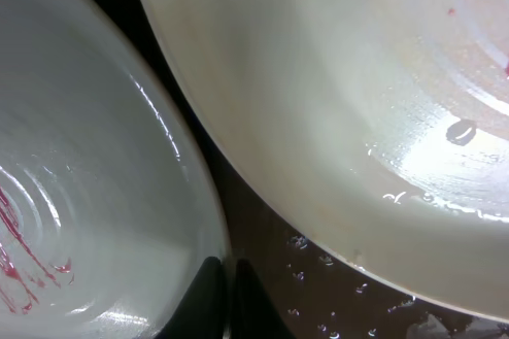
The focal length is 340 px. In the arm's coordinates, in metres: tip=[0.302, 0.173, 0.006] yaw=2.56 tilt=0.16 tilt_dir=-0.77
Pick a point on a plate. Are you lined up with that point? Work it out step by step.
Plate: at (63, 230)
Spot straight below the gripper: (234, 240)
Offset right in the image ≈ -0.060 m
Offset up in the image ≈ -0.002 m
Image right, in the arm's axes = (cos(yaw), sin(yaw)) = (cos(2.56), sin(2.56)) = (-0.836, 0.549)
Image up, in the arm's axes = (-sin(yaw), cos(yaw)) = (-0.549, -0.836)
Move = offset right × image right + offset up × image up = -0.060 × (-0.836, 0.549) + (-0.002) × (-0.549, -0.836) = (0.051, -0.031) m
New position = tip + move = (0.302, 0.173) + (0.051, -0.031) = (0.353, 0.142) m
Distance to move = √(0.051² + (-0.031)²) = 0.060 m
Lined up (within 0.02 m)? 0.060 ≥ 0.02, so no
